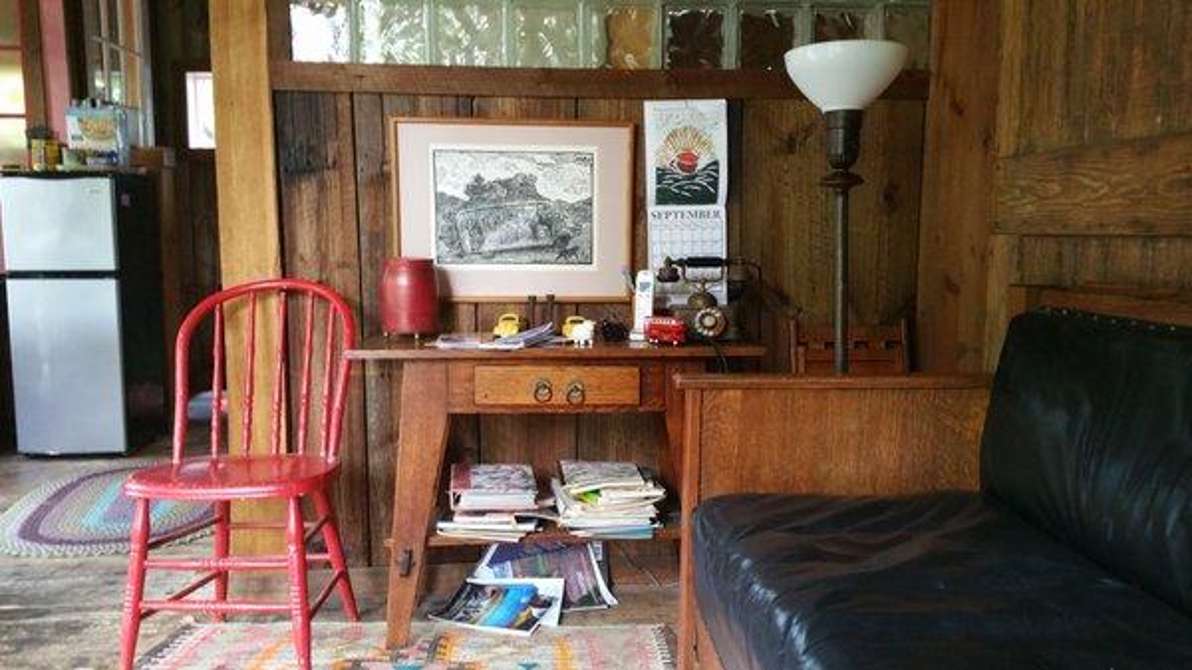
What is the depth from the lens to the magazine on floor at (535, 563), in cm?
230.7
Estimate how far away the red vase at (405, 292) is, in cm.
210.4
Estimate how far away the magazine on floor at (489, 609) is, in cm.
215.0
